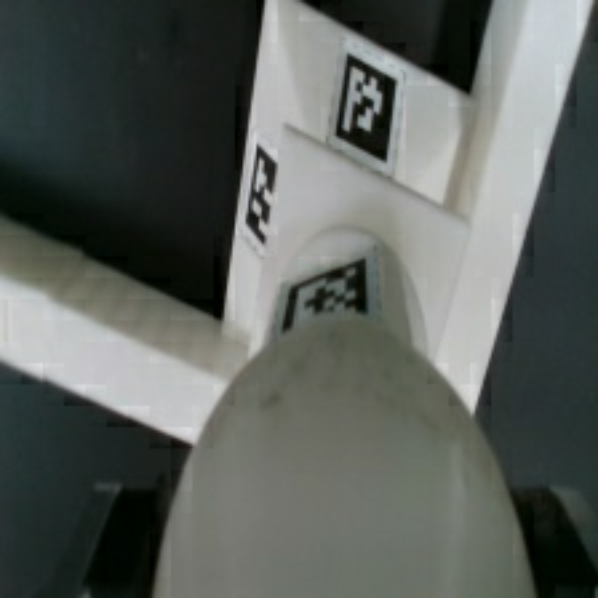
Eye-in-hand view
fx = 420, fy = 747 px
Could you estimate how far the spot at (561, 369) is from the camera? A rough figure will do.
20 cm
Okay, the spot at (308, 529) versus the spot at (94, 105): which one's closer to the camera?
the spot at (308, 529)
Estimate depth: the spot at (583, 401). A rough figure will do.
21 cm
